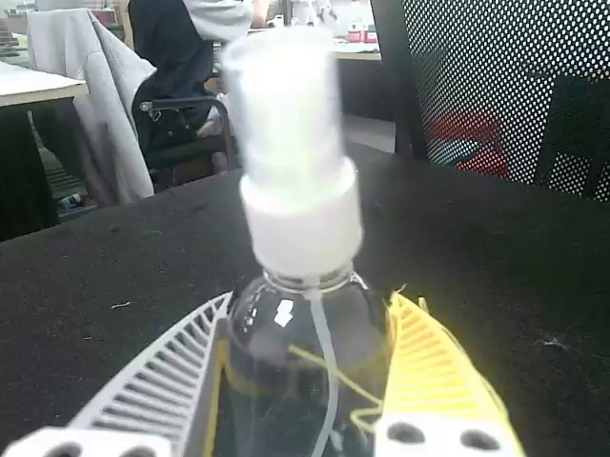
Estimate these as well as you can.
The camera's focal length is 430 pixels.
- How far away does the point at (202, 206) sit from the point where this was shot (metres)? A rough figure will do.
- The point at (202, 206) sits about 0.37 metres away.
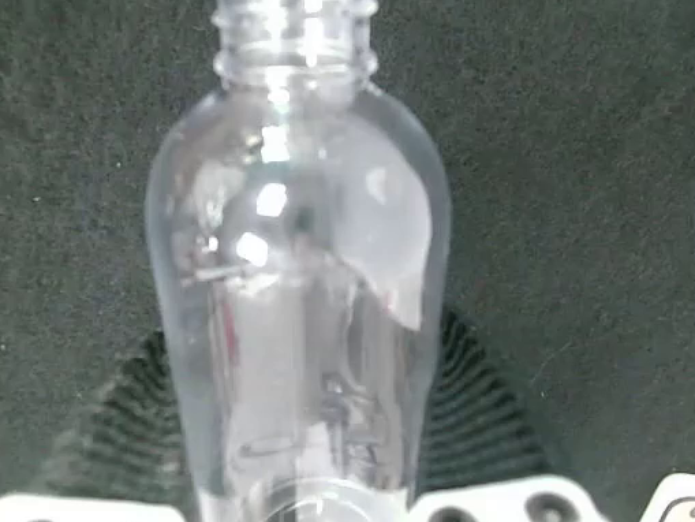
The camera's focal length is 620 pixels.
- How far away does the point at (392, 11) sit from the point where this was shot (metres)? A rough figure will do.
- The point at (392, 11) sits about 0.18 metres away.
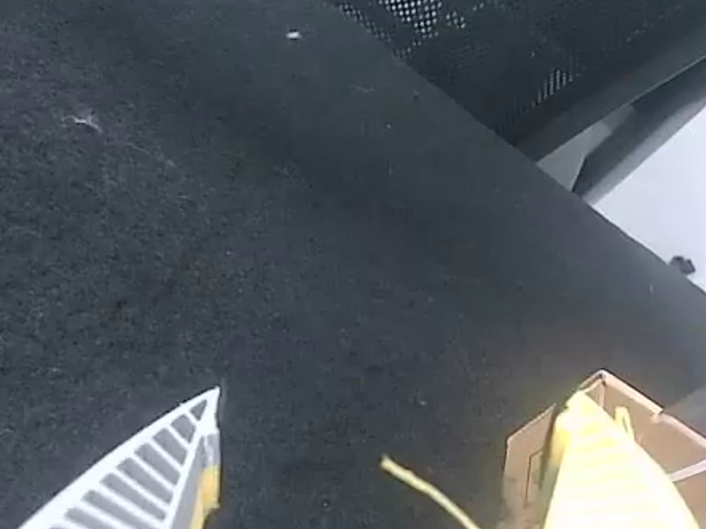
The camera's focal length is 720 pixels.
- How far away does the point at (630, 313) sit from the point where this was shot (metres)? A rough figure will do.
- The point at (630, 313) sits about 0.38 metres away.
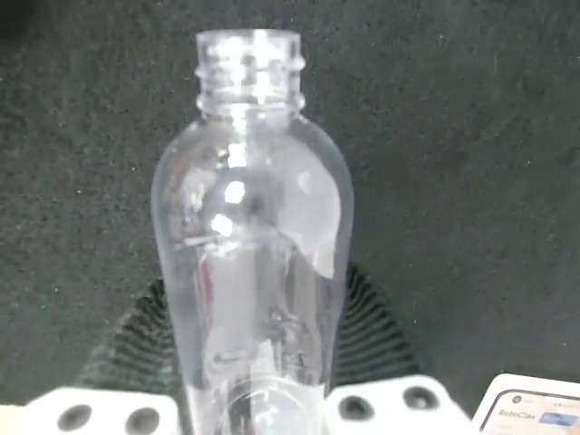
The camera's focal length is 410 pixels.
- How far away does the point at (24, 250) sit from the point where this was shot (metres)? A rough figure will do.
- The point at (24, 250) sits about 0.18 metres away.
